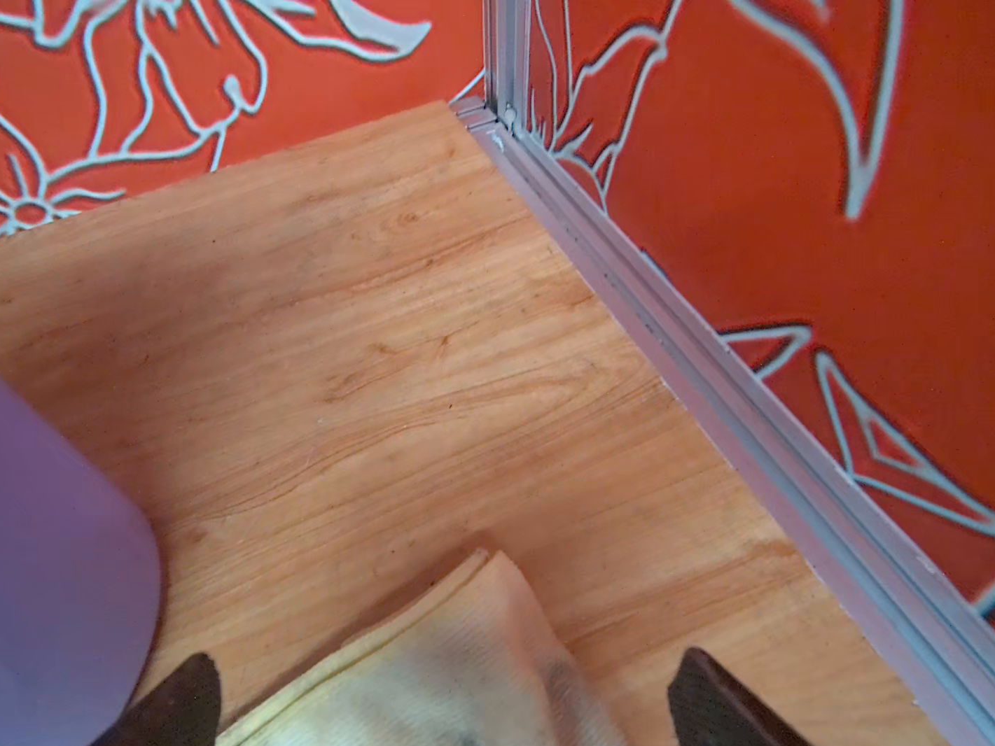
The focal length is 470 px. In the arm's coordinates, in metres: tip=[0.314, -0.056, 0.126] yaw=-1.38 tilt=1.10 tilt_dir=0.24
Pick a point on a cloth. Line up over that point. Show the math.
Cloth: at (446, 730)
Spot straight below the gripper: (481, 728)
Offset right in the picture: about -0.013 m
Offset up in the picture: about 0.000 m
Picture right, in the arm's axes = (cos(yaw), sin(yaw)) = (cos(-1.38), sin(-1.38)) = (0.190, -0.982)
Picture up, in the arm's axes = (-sin(yaw), cos(yaw)) = (0.982, 0.190)
Move = offset right * picture right + offset up * picture up = -0.013 * (0.190, -0.982) + 0.000 * (0.982, 0.190) = (-0.002, 0.013) m
Target = tip + move = (0.314, -0.056) + (-0.002, 0.013) = (0.312, -0.043) m
Distance to move = sqrt((-0.002)^2 + 0.013^2) = 0.013 m
Lined up to begin with (within 0.02 m)? 0.013 < 0.02, so yes
